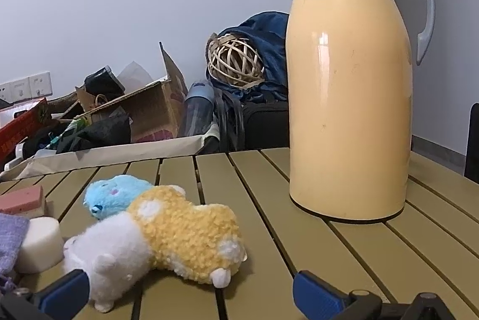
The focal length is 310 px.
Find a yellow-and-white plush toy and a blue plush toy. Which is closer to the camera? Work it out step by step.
Yellow-and-white plush toy: at (167, 243), depth: about 22.1 cm
Blue plush toy: at (116, 194), depth: about 33.9 cm
Compare the depths: 22.1 < 33.9
Closer to the camera: yellow-and-white plush toy
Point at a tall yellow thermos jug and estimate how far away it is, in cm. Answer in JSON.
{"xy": [347, 97], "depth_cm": 25.0}
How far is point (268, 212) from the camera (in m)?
0.33
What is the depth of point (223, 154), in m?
0.57
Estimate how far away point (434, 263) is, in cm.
20.2
